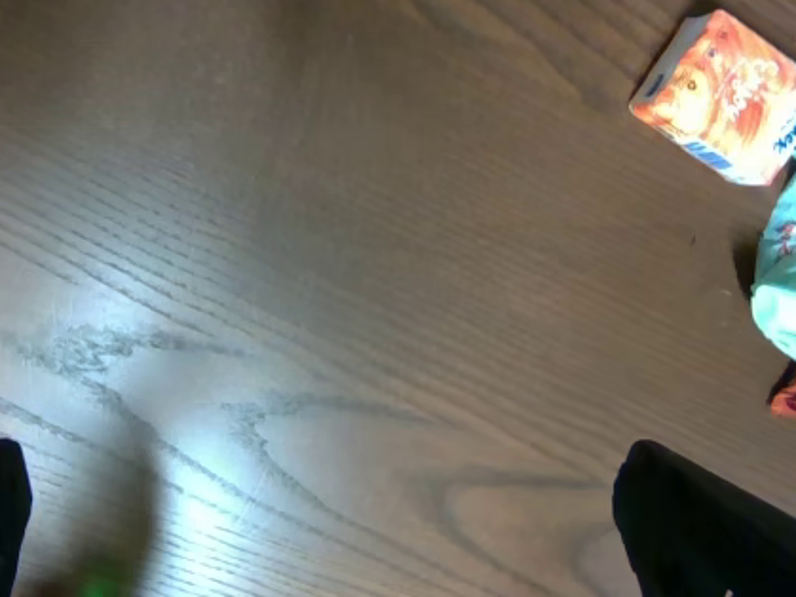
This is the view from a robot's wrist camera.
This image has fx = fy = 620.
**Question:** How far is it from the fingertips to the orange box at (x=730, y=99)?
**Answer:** Distance from the claw tips to the orange box at (x=730, y=99) is estimated at 0.288 metres.

